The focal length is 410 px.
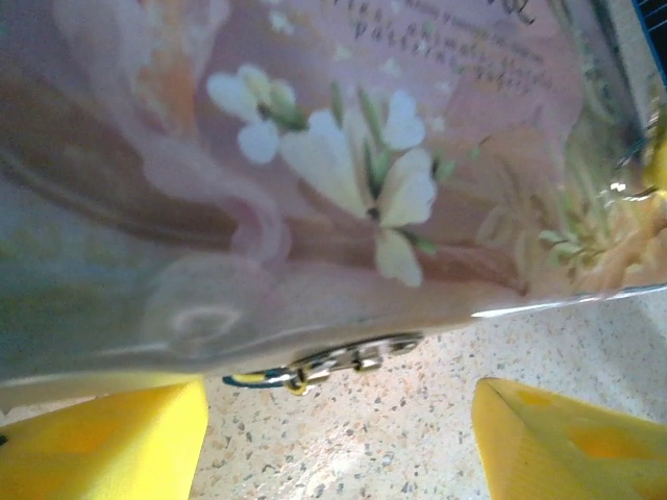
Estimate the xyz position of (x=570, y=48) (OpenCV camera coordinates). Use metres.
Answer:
(0.066, -0.056, 0.111)

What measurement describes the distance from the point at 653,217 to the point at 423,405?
10.4 cm

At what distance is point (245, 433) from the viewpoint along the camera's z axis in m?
0.123

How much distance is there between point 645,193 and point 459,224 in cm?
7.4

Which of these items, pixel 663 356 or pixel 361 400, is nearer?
pixel 361 400

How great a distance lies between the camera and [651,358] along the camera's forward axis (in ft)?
0.971

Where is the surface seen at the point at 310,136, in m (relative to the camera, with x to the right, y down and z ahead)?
(-0.003, -0.014, 0.052)

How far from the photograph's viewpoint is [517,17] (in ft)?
0.318

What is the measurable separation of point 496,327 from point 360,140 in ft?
0.568

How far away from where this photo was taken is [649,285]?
108 mm

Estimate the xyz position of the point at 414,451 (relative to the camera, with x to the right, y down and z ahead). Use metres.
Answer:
(0.031, 0.078, 0.156)

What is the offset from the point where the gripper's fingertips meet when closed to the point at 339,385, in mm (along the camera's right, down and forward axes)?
(1, 14, 51)

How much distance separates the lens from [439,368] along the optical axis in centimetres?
17.4

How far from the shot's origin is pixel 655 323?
1.031 feet

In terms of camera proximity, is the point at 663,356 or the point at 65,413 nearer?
the point at 65,413

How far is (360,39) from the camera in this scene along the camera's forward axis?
0.063 m

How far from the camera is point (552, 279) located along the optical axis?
0.263 feet

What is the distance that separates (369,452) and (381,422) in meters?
0.012

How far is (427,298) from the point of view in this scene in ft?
0.197

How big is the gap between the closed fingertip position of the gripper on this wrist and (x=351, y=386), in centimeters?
5.7

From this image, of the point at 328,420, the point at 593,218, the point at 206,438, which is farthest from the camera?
the point at 328,420

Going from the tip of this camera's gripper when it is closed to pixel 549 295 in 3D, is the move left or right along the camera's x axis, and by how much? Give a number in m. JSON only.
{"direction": "right", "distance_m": 0.041}

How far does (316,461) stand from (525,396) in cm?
8.2

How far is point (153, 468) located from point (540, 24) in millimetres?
132

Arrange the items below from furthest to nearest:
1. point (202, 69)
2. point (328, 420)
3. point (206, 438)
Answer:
point (328, 420) → point (206, 438) → point (202, 69)

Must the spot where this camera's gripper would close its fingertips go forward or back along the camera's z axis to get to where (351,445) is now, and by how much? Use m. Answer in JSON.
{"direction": "forward", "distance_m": 0.049}

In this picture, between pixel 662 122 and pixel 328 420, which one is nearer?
pixel 662 122
